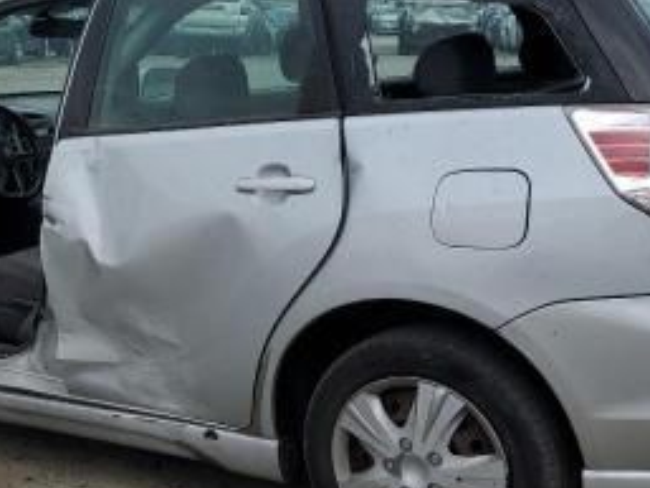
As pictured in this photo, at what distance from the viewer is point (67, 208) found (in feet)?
12.2

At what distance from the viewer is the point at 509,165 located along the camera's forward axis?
10.2 feet

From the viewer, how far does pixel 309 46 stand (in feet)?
11.2

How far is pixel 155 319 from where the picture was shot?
11.8ft

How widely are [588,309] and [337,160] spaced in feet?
2.33

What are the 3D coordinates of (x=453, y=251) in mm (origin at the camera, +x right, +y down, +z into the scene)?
(295, 17, 3124)

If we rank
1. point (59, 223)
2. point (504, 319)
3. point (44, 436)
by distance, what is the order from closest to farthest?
point (504, 319) < point (59, 223) < point (44, 436)

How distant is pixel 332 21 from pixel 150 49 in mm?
601

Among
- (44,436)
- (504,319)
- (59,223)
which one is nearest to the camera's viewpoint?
(504,319)

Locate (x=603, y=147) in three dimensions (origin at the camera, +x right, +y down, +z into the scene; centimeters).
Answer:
(62, -22, 305)

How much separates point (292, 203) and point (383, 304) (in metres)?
0.34

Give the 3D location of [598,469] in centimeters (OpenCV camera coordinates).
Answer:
(62, 52, 313)

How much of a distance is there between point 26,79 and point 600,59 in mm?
2532

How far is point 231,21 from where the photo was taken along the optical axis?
11.8ft

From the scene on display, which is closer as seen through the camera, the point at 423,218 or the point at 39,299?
the point at 423,218

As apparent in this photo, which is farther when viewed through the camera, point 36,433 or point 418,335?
point 36,433

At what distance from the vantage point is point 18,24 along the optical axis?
13.8 feet

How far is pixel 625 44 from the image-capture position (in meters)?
3.13

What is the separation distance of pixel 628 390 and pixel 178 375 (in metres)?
1.21

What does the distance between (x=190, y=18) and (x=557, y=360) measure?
1406 mm

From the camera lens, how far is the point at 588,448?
10.2ft

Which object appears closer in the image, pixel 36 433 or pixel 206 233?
pixel 206 233

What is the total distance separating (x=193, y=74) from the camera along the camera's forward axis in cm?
362
